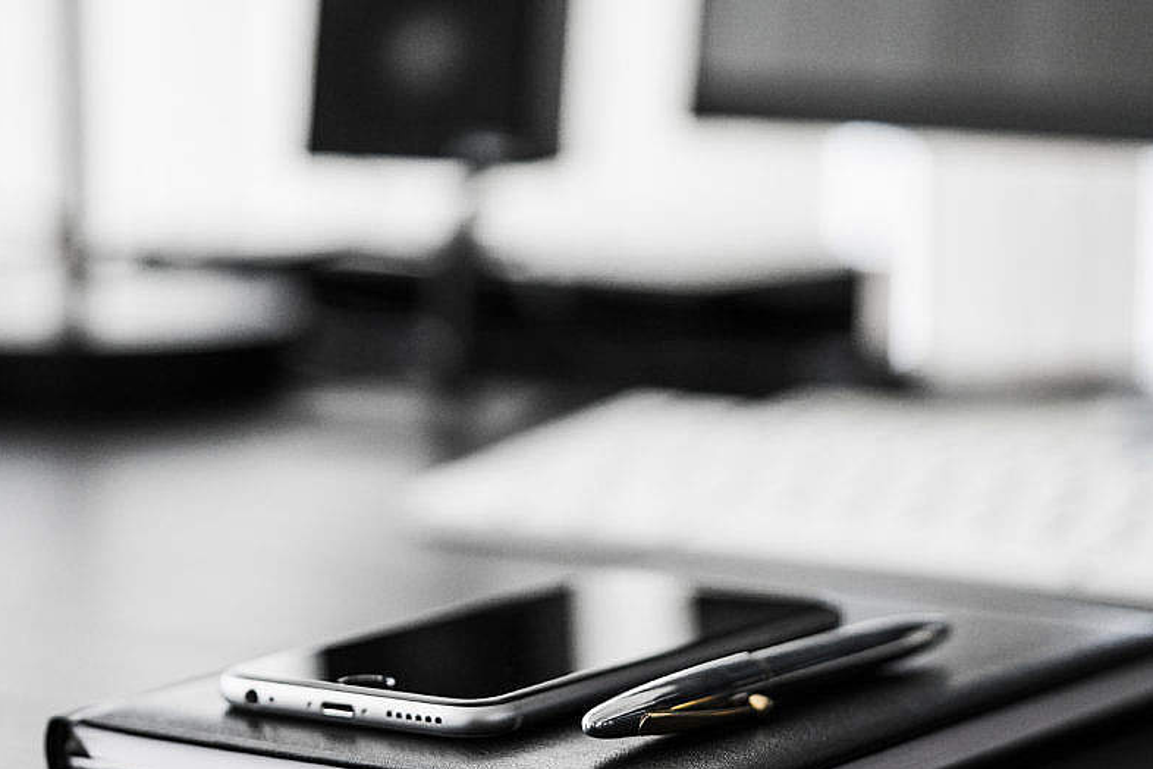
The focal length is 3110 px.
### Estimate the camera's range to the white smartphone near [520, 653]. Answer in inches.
About 26.0 in

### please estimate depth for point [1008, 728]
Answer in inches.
About 26.1 in

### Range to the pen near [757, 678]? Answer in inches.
About 24.7 in

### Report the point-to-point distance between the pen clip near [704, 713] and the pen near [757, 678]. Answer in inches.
About 0.8 in

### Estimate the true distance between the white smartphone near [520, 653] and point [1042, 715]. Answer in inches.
About 4.5 in

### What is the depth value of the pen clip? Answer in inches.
About 24.1 in

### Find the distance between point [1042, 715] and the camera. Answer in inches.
About 26.6 in

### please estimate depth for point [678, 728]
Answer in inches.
About 24.0 in

